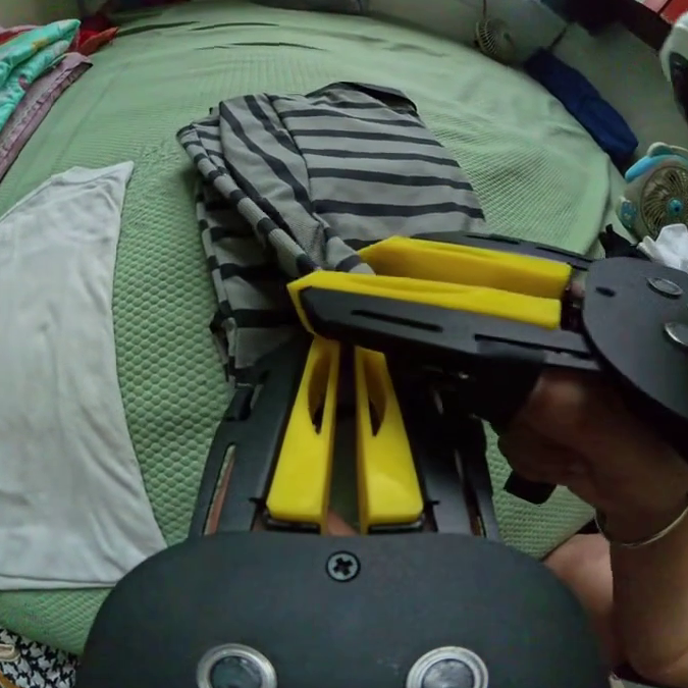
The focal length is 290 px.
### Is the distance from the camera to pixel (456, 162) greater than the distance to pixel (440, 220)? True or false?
True.

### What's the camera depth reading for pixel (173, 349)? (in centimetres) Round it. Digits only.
19

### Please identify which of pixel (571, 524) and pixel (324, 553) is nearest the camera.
pixel (324, 553)

